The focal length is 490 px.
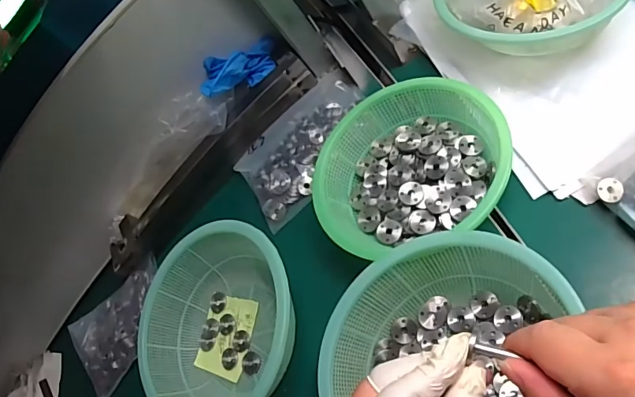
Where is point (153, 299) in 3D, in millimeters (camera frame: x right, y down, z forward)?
(-170, 89, 463)

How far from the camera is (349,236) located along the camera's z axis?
38.3 cm

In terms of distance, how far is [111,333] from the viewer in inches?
21.33

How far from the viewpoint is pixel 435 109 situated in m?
0.422

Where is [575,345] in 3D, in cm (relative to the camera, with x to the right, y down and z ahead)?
(11.3, 6.4, 18.4)

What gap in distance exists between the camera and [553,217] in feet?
1.149

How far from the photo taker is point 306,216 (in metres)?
0.475

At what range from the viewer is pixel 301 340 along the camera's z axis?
0.413m

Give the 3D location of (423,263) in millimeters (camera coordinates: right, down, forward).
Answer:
(77, 47, 345)

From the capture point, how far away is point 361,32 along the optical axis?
0.563 metres

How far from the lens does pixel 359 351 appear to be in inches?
13.98

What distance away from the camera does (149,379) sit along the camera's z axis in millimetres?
433

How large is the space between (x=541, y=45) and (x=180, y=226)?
416mm
